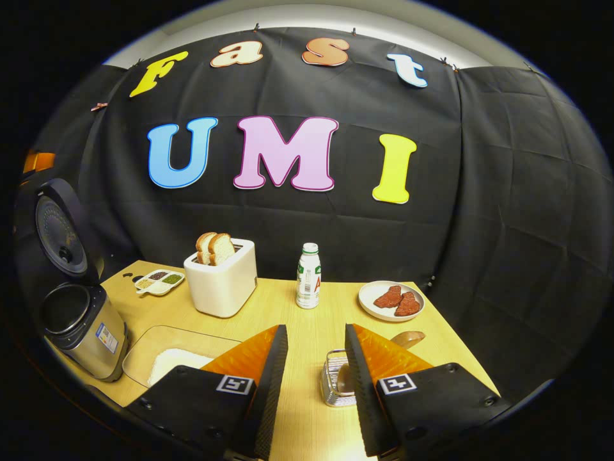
Taking depth into account, what's the distance between the spot at pixel (458, 327) and the spot at pixel (303, 186)? Don't use digits.
Answer: One hundred six centimetres
Estimate, in the real 3D scene, the distance from the spot at pixel (334, 208) to the spot at pixel (244, 132). Don't use digits.
Answer: Forty-seven centimetres
how far apart the spot at pixel (255, 120) and the spot at pixel (409, 156)
Don't use digits.
Answer: Sixty-three centimetres
Tell me how far into the scene the spot at pixel (255, 120) sits, measured from the camera. Don't use digits.
Answer: Sixty-four centimetres
